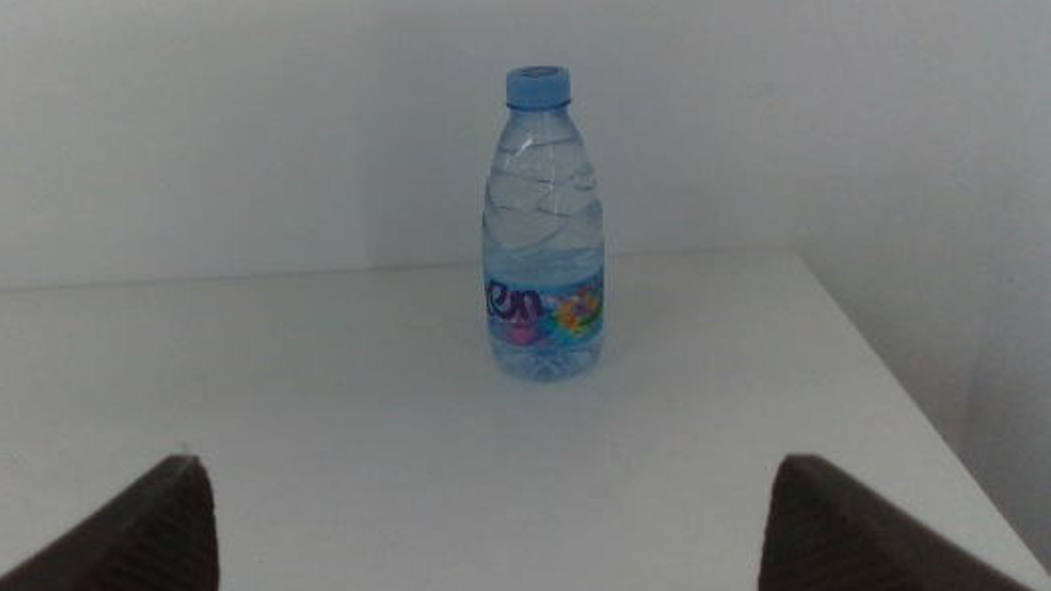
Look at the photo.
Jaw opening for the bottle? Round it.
0.06 m
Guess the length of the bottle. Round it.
0.17 m
